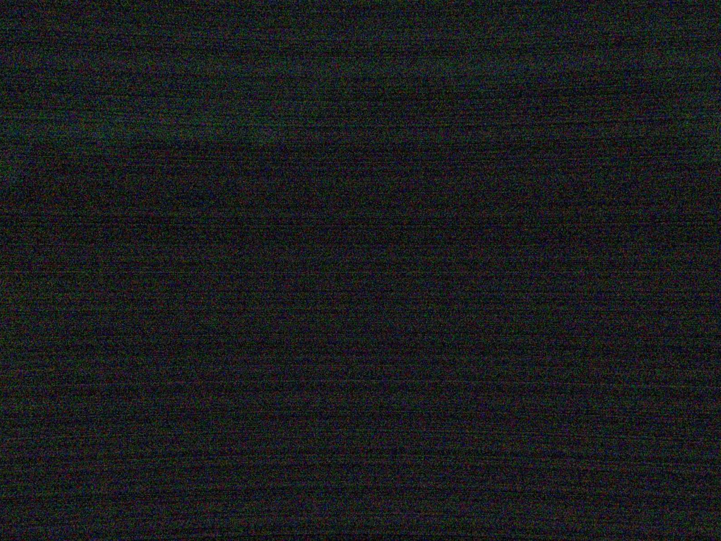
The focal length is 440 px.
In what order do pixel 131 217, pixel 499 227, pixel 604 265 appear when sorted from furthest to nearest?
pixel 131 217 > pixel 499 227 > pixel 604 265

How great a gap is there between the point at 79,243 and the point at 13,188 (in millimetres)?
32552

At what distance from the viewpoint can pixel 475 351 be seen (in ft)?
32.3

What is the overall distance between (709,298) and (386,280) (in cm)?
1100

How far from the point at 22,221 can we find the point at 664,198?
59.2m

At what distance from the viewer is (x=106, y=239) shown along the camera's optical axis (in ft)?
116

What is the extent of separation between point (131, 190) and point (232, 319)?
23.4 metres

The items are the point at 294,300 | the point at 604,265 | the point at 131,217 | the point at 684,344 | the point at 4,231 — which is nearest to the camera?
the point at 684,344

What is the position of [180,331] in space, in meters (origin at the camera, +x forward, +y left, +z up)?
(13.45, 5.55, -1.82)

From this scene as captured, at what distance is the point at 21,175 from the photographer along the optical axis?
50526 millimetres

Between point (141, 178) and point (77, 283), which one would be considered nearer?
point (77, 283)

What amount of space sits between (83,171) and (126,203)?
5.87 metres

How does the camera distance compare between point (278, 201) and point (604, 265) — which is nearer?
point (604, 265)

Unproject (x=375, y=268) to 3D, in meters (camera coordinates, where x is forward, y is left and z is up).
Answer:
(19.54, -0.64, 0.07)

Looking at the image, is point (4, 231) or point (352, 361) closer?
point (352, 361)

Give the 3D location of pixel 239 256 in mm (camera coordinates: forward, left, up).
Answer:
(25698, 7103, 786)

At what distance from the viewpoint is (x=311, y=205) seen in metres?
24.3

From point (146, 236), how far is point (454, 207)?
20308mm

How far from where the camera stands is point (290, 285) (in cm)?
2186

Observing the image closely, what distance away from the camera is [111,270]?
3123 centimetres

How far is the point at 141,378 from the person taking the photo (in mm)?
6950

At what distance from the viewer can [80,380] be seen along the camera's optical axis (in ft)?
22.3

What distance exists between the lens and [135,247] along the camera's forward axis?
29.8m
